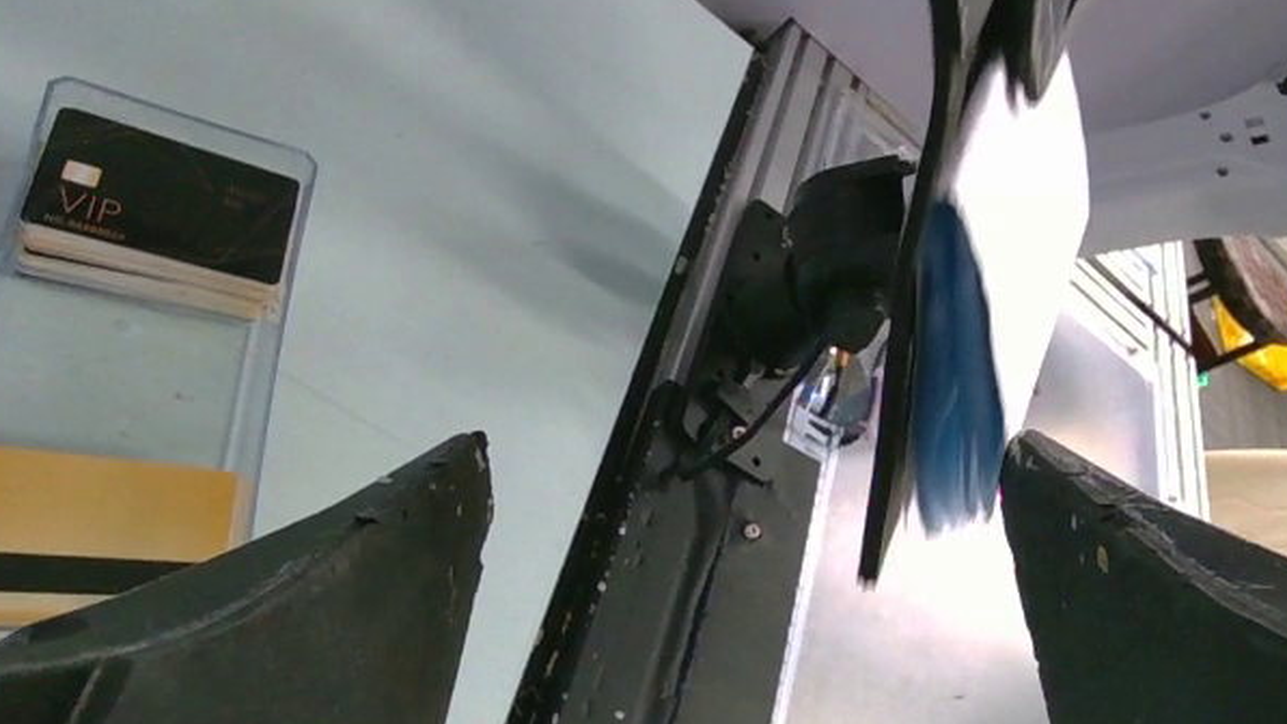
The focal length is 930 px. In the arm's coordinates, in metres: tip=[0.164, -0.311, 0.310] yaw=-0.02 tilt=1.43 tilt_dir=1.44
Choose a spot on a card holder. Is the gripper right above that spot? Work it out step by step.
Card holder: pixel (134, 367)
Going straight down, the gripper lands at: (285, 697)
Gap right in the image ≈ -0.086 m
Gap up in the image ≈ 0.118 m
Image right, in the arm's axes = (cos(yaw), sin(yaw)) = (cos(-0.02), sin(-0.02)) = (1.000, -0.020)
Image up, in the arm's axes = (-sin(yaw), cos(yaw)) = (0.020, 1.000)
Move = gap right · image right + gap up · image up = -0.086 · (1.000, -0.020) + 0.118 · (0.020, 1.000) = (-0.084, 0.120) m
Goal = tip + move = (0.164, -0.311) + (-0.084, 0.120) = (0.080, -0.191) m
Length of the move = √((-0.084)² + 0.120²) = 0.146 m
Lined up (within 0.02 m)? 0.146 ≥ 0.02, so no
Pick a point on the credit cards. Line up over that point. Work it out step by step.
Credit cards: pixel (158, 203)
Going straight down, the gripper lands at: (285, 697)
Gap right in the image ≈ -0.097 m
Gap up in the image ≈ 0.166 m
Image right, in the arm's axes = (cos(yaw), sin(yaw)) = (cos(-0.02), sin(-0.02)) = (1.000, -0.020)
Image up, in the arm's axes = (-sin(yaw), cos(yaw)) = (0.020, 1.000)
Move = gap right · image right + gap up · image up = -0.097 · (1.000, -0.020) + 0.166 · (0.020, 1.000) = (-0.094, 0.168) m
Goal = tip + move = (0.164, -0.311) + (-0.094, 0.168) = (0.070, -0.143) m
Length of the move = √((-0.094)² + 0.168²) = 0.193 m
Lined up before moving (within 0.02 m)? 0.193 ≥ 0.02, so no
